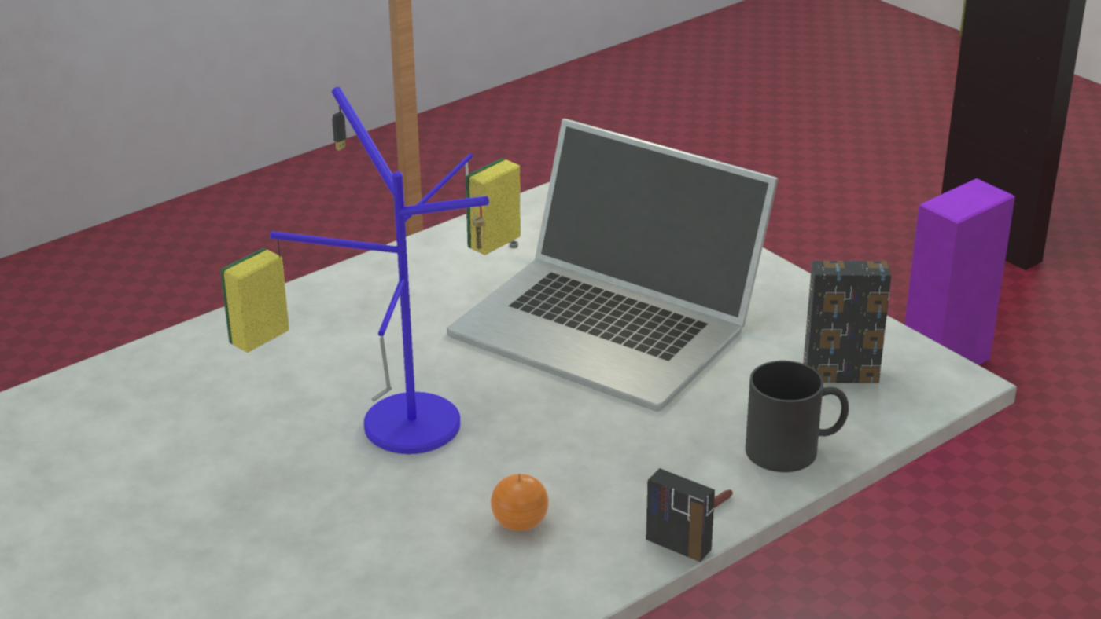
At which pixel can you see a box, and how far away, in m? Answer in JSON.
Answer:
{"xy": [847, 320], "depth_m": 2.284}

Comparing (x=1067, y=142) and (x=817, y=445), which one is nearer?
(x=817, y=445)

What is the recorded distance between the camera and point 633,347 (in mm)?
2392

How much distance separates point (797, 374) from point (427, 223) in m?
2.465

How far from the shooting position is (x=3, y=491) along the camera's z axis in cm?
215.0

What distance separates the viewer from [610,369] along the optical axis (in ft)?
7.704

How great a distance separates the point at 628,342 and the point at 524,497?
16.75 inches

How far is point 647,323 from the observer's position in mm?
2444

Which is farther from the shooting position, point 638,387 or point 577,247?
point 577,247

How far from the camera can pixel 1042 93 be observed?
410.1 cm

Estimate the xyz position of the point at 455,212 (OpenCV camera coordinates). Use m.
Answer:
(-0.251, -0.257, 4.606)

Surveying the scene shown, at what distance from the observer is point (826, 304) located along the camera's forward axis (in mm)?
2272

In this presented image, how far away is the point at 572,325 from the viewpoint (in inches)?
96.07

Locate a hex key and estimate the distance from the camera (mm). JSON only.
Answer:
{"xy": [385, 370], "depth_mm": 2056}

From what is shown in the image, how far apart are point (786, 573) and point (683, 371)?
1.149 meters

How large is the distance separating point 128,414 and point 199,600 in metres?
0.397

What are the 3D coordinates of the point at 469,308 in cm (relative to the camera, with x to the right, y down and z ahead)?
(-11.6, -0.2, 250.5)

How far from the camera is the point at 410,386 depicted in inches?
87.36

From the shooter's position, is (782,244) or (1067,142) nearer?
(782,244)
